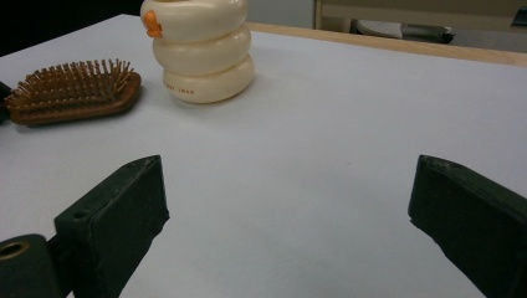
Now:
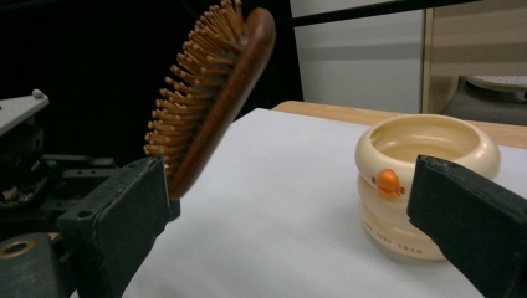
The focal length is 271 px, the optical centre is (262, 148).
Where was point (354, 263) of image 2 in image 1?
[151, 112]
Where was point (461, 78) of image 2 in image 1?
[353, 23]
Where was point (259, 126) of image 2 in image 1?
[117, 28]
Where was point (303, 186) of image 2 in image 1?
[136, 69]
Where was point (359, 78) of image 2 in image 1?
[261, 14]
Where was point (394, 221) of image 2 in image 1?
[170, 66]
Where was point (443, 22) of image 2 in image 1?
out of view
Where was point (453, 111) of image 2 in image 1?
hidden
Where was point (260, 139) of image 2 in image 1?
[113, 38]
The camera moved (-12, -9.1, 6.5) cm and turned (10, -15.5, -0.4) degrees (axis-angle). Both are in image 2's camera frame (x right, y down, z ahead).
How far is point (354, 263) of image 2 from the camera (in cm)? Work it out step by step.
In image 1: (151, 112)
Lens distortion: small
Without the rotation = (151, 112) rotated by (-10, 15.5, 0.4) degrees = (231, 160)
Shift in x = 231 - 354 = -123 px
Pixels from centre = 231 - 262 = -31 px
Depth = (focal length × move right - pixels from centre × move ahead) / shift = (271 × (-12) - (-31) × 6.5) / (-123) = (-3252 - (-201.5)) / (-123) = -3050.5 / (-123) = 24.8 cm
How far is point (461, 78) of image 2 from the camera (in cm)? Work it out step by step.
In image 1: (353, 23)
Lens distortion: small
Without the rotation = (353, 23) rotated by (-10, 15.5, 0.4) degrees = (436, 65)
Shift in x = 436 - 461 = -25 px
Pixels from centre = 436 - 262 = 174 px
Depth = (focal length × move right - pixels from centre × move ahead) / shift = (271 × (-12) - 174 × 6.5) / (-25) = (-3252 - 1131) / (-25) = -4383 / (-25) = 175.3 cm
